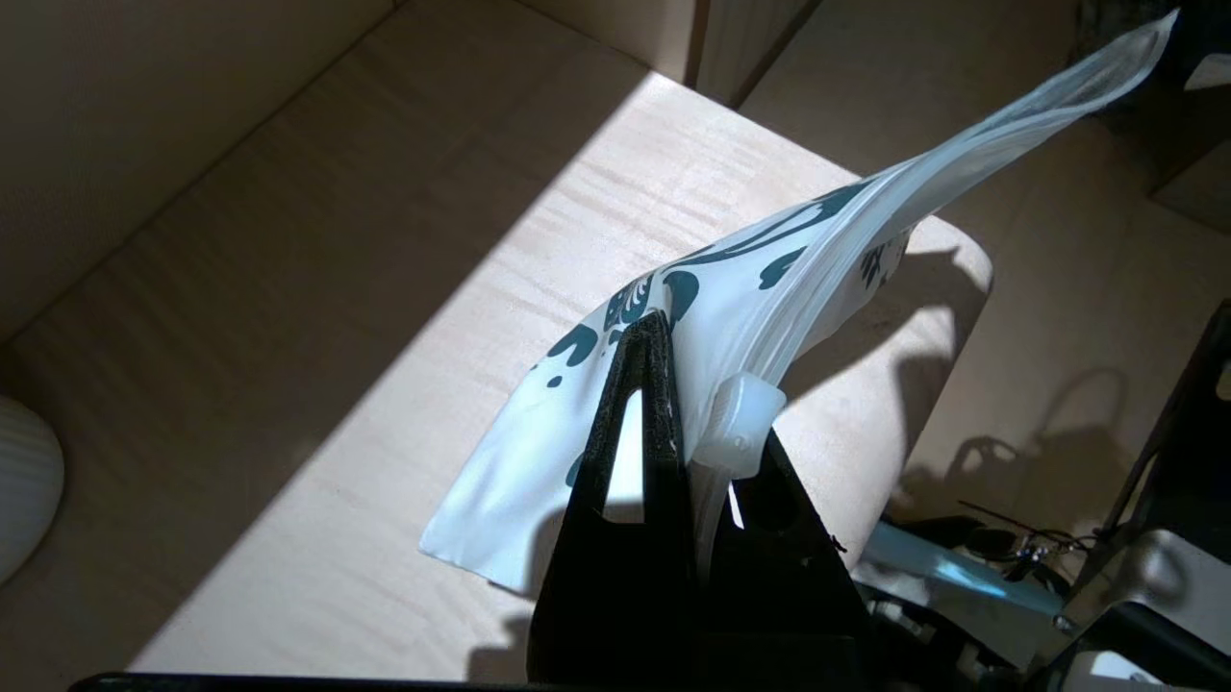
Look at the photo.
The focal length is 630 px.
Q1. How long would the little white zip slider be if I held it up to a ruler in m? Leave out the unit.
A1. 0.014

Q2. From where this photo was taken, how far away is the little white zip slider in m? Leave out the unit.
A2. 0.084

